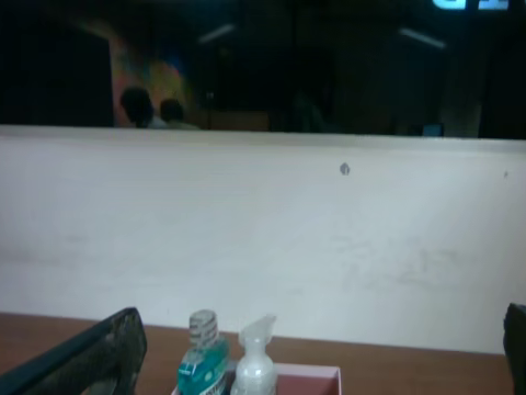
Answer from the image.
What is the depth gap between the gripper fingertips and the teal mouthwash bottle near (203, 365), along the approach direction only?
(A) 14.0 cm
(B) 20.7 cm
B
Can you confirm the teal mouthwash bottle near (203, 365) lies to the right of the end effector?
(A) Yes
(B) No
B
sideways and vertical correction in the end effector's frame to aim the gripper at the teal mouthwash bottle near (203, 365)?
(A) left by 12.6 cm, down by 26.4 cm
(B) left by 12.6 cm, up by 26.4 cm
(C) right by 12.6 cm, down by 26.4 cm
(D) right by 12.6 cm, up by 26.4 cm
A
